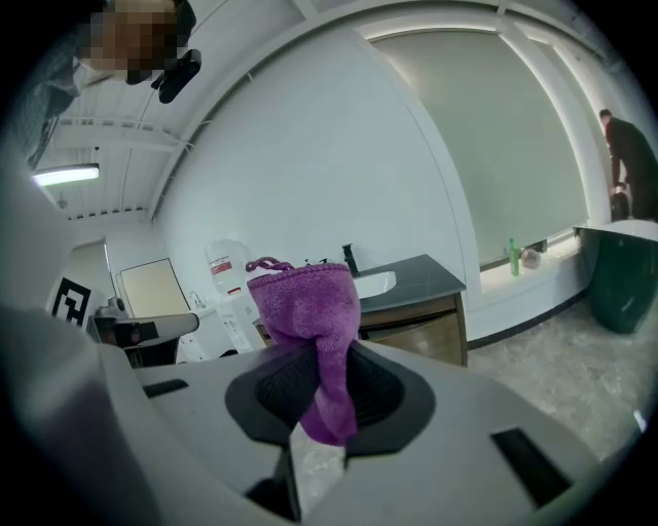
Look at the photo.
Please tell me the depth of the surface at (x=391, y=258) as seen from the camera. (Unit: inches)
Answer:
Roughly 34.1 in.
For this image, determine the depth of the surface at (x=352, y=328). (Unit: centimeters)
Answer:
Roughly 9.0 cm from the viewpoint.
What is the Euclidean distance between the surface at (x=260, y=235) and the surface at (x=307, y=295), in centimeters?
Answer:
Roughly 119.2 cm.
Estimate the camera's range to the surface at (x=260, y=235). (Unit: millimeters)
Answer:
1131 mm.
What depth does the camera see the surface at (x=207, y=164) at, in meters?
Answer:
I'd say 1.196 m.
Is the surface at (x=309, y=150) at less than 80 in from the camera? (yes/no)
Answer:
Yes
